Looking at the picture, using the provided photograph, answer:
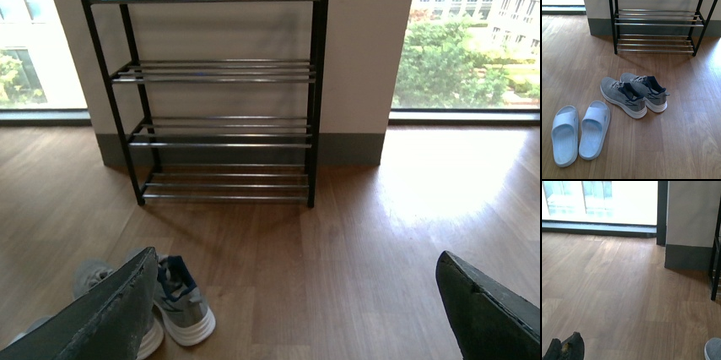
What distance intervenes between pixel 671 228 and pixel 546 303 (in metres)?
0.561

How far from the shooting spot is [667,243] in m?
1.071

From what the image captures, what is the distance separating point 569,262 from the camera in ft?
4.092

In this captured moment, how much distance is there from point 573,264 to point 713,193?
0.696 m

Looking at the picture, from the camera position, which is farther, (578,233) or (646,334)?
(578,233)

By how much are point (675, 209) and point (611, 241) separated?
0.548m

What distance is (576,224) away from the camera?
5.404 feet

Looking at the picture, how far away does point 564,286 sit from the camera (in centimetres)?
105.0

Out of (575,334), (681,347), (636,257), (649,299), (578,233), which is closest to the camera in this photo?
(575,334)

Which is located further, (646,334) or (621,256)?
(621,256)

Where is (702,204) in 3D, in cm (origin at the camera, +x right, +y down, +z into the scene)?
(26.9, -24.9, 94.2)

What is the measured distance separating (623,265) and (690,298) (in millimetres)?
396

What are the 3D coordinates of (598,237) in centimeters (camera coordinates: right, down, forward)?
(-18.6, -18.8, 151.0)

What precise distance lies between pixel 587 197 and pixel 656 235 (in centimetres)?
58.8

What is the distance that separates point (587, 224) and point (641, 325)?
996 mm

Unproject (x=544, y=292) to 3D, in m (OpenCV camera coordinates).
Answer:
(-0.335, 0.088, 1.026)

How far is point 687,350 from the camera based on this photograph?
702 millimetres

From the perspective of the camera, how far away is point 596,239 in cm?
148.1

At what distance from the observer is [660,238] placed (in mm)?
1322

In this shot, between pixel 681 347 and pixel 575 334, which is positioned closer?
pixel 575 334

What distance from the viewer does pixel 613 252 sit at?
1.315m

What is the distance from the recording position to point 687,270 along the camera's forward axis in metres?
1.103

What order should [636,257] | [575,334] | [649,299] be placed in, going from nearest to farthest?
[575,334]
[649,299]
[636,257]
